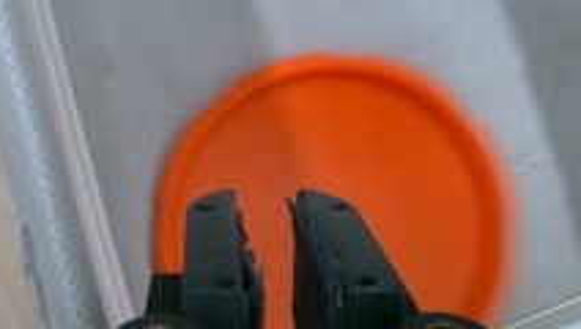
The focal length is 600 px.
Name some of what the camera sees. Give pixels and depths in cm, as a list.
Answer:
- flat round orange disc (352, 176): 27.8 cm

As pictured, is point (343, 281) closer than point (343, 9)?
Yes

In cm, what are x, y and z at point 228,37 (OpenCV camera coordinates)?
(-2.9, -5.7, 27.2)

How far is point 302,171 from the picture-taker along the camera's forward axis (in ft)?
0.897

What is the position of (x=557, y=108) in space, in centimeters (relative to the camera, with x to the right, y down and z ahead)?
(12.8, -2.7, 30.7)

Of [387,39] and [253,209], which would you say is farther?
[387,39]

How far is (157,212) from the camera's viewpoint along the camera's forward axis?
259 mm

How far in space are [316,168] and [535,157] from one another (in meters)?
0.109

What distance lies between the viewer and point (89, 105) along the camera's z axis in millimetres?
254

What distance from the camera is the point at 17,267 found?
24.1cm

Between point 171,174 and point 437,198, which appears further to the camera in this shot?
point 437,198

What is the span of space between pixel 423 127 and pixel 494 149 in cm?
3.9

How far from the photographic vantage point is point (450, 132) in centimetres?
28.8

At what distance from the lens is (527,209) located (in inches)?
11.81

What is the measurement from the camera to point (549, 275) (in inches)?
11.82

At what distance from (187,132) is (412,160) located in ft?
0.342

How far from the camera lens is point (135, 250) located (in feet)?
0.837
